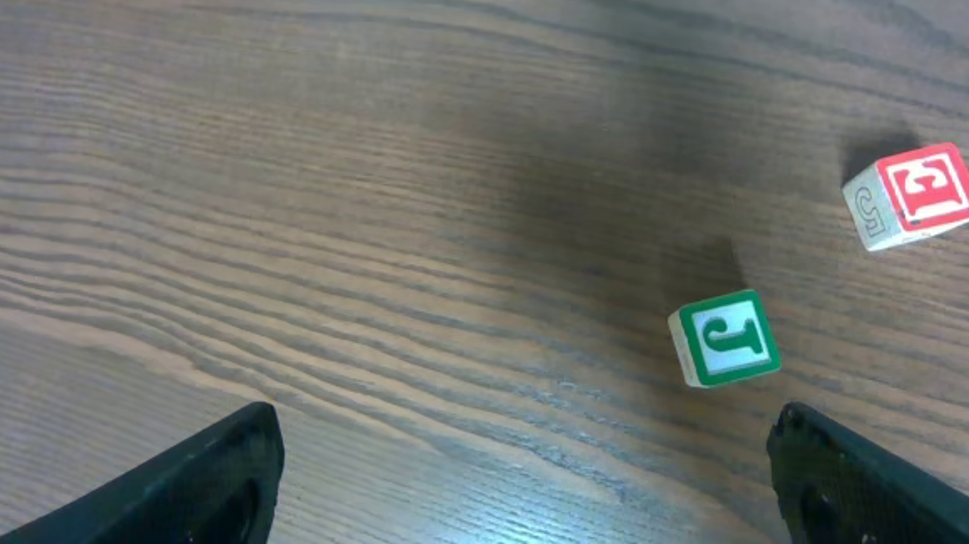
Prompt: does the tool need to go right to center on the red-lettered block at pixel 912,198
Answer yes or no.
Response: yes

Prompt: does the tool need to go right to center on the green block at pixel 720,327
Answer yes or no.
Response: yes

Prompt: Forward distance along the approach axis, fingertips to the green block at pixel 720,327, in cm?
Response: approximately 9.3 centimetres

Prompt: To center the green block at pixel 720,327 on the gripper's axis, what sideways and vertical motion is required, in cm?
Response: 7.3 centimetres to the right and 4.2 centimetres down

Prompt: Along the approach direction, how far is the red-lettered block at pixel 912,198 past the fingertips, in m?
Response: approximately 0.116 metres

